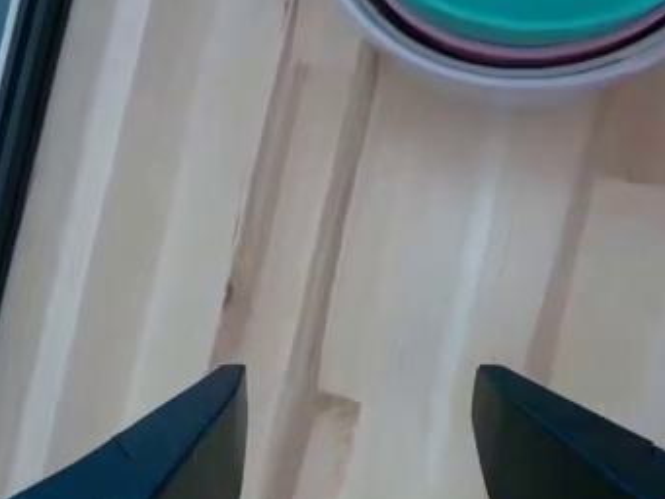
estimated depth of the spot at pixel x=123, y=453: 7.0 centimetres
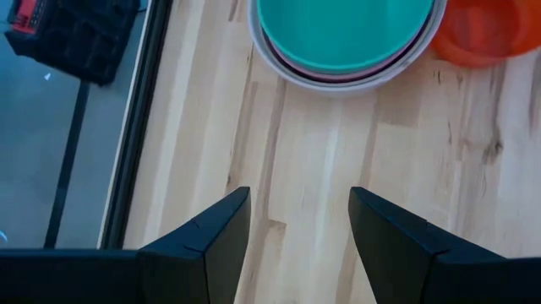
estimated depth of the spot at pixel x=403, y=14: 24.5 centimetres
